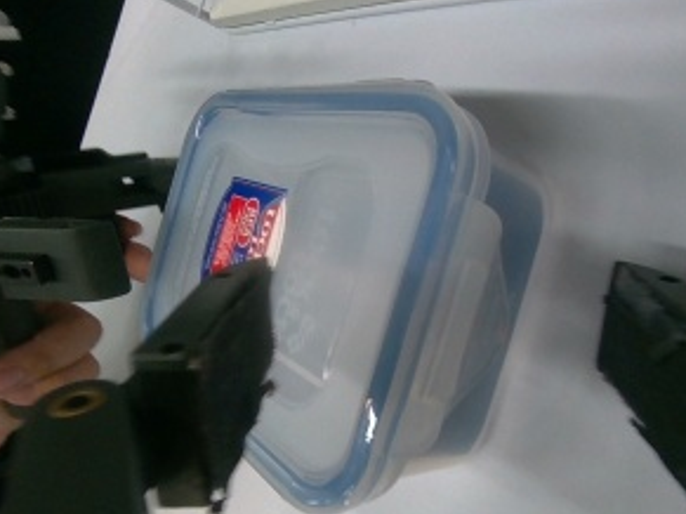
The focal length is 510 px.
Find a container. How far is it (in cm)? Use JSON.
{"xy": [333, 175], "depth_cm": 11.8}
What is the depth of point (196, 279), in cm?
15.6
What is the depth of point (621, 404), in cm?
11.5
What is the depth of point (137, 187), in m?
0.22
